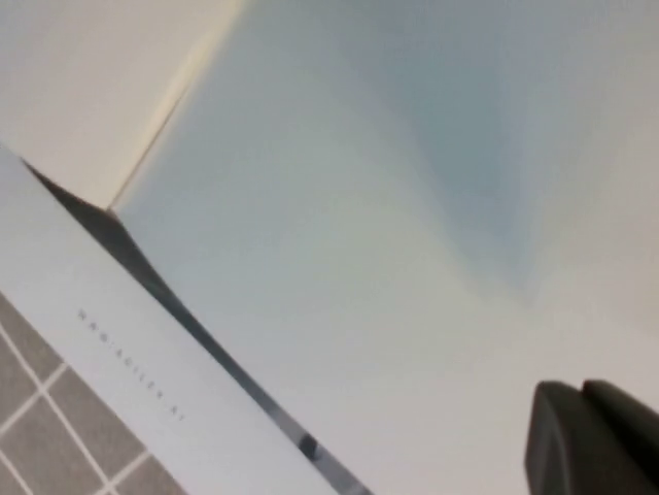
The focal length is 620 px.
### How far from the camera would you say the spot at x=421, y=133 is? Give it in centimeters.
15.9 cm

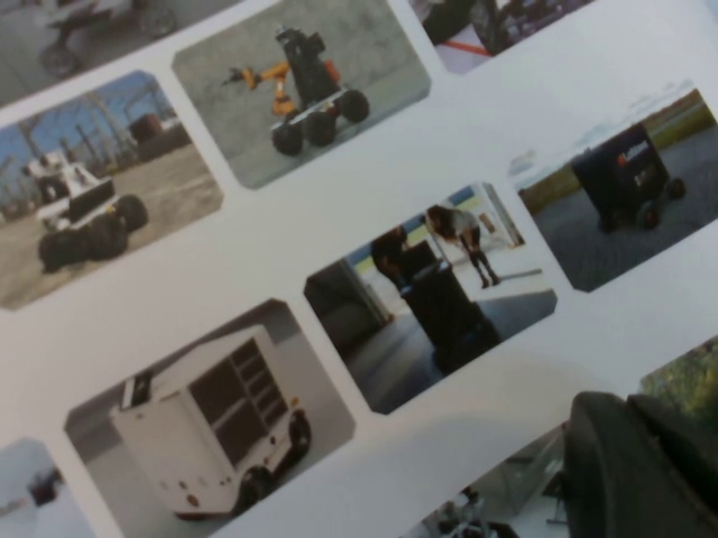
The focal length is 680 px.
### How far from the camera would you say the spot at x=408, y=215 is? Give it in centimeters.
16.2 cm

